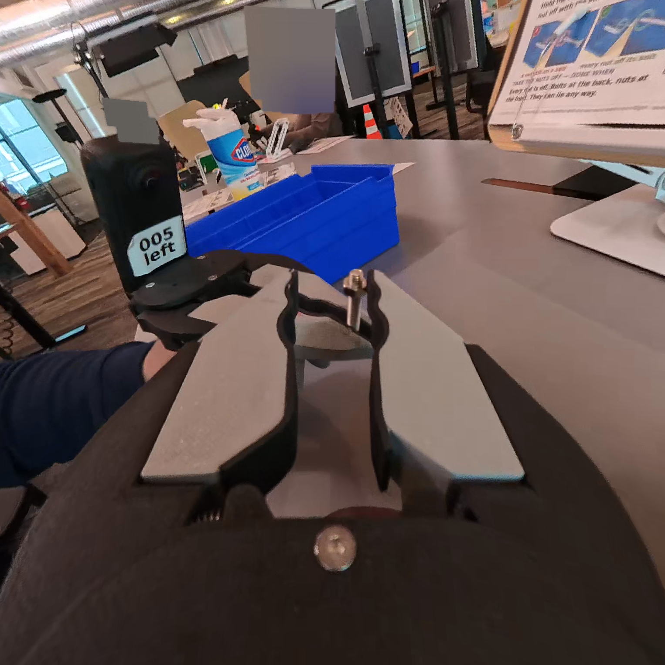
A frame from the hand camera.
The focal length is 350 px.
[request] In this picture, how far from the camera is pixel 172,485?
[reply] 0.064 meters
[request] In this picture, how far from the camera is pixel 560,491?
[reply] 0.063 meters
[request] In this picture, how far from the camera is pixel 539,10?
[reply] 0.286 meters
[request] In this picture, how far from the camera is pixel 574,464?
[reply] 0.067 meters
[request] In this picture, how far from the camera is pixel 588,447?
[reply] 0.201 meters
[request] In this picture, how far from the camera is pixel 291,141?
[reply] 1.494 meters
